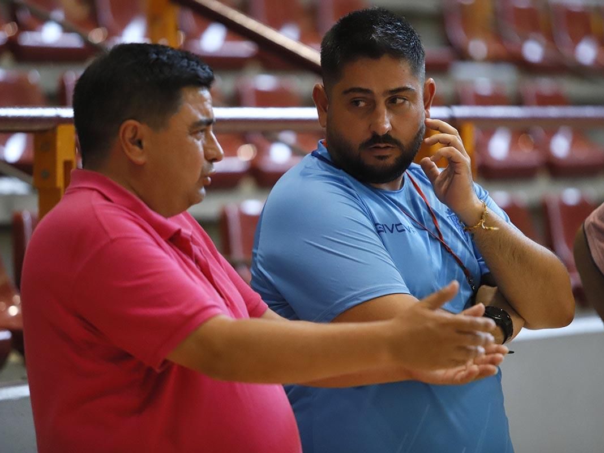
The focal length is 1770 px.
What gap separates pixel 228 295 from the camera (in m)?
2.61

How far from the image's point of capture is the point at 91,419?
2.30 m

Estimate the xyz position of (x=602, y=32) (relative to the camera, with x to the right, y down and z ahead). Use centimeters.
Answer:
(227, -147, 1341)

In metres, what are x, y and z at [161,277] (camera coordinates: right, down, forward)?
(-0.17, 0.06, 2.19)

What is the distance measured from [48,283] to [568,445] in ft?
11.2

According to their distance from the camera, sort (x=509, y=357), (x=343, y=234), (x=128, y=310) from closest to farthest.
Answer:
(x=128, y=310), (x=343, y=234), (x=509, y=357)

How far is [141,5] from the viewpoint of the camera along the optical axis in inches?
369

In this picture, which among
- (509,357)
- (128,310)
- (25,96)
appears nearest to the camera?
(128,310)

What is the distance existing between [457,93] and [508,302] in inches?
296

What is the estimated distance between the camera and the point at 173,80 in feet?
7.91

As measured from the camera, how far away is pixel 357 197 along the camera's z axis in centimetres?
322

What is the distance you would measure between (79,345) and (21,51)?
596 centimetres

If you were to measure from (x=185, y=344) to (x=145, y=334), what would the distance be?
54mm

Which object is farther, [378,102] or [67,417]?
[378,102]

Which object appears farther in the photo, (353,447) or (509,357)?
(509,357)

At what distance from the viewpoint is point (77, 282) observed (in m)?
2.21

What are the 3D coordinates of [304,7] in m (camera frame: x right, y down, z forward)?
(0.02, -1.36, 11.03)

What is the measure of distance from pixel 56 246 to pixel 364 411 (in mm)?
934

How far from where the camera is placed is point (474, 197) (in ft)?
11.0

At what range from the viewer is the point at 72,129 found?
3.65 m

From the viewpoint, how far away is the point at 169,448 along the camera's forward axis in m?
2.29

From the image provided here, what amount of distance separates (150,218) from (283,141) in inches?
164

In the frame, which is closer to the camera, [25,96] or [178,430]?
[178,430]
